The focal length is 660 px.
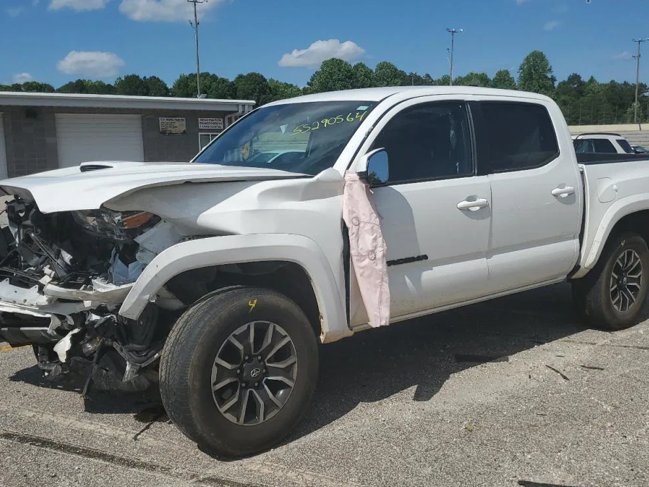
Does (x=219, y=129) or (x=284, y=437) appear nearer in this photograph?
(x=284, y=437)

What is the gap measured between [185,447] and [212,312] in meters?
0.86

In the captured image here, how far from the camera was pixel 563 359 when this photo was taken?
5.07 m

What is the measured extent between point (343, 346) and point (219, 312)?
2360 mm

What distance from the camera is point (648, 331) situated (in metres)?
5.83

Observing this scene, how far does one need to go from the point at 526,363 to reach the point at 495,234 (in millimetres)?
1109

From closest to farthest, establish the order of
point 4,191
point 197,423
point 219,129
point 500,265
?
1. point 197,423
2. point 4,191
3. point 500,265
4. point 219,129

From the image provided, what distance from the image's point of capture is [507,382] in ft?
15.0

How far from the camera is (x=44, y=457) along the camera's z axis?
11.3 feet

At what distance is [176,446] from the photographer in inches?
141

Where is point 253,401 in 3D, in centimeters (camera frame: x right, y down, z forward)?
(-38, 83, 346)

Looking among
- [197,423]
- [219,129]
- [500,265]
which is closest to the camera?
[197,423]

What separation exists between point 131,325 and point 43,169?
28.9m

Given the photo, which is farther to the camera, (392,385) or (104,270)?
(392,385)

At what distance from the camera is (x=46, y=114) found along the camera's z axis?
29.5m

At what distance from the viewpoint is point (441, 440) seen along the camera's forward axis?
3.66 meters

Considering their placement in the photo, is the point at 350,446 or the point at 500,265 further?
the point at 500,265

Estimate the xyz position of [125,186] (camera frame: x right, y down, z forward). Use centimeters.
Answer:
(-97, -28, 319)

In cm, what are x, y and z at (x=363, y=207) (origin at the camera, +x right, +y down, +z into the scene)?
(22, -20, 370)

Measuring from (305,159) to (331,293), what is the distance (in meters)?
0.94

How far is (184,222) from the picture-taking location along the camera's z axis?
10.9ft

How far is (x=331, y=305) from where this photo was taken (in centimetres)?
372

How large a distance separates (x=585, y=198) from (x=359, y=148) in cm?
231
